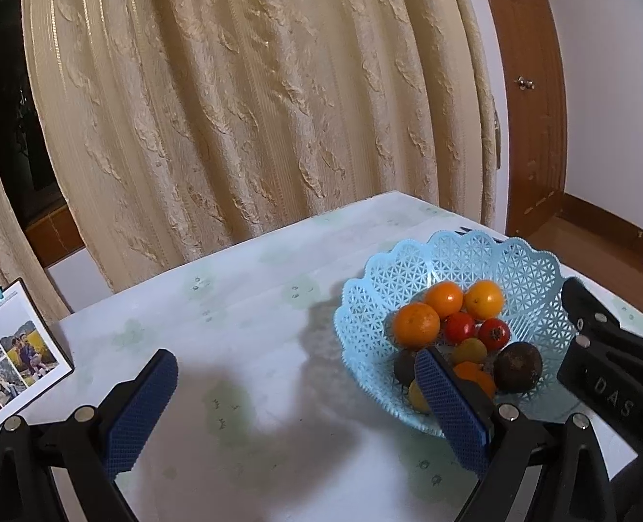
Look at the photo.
Which is closest to the camera between the spot at (x=133, y=194) and the bench at (x=250, y=381)? Reply in plain English.
=> The bench at (x=250, y=381), it seems.
From the camera, how far is the spot at (x=445, y=443)? No need to be exact. Reply in plain English.
=> Maybe 0.16 m.
Where along the depth axis is the spot at (x=234, y=87), counting from the camera? No need to be exact. Reply in plain English.
=> The camera is 0.57 m from the spot at (x=234, y=87).
Is it more than 0.3 m from the camera to the spot at (x=413, y=491)? Yes or no?
=> No
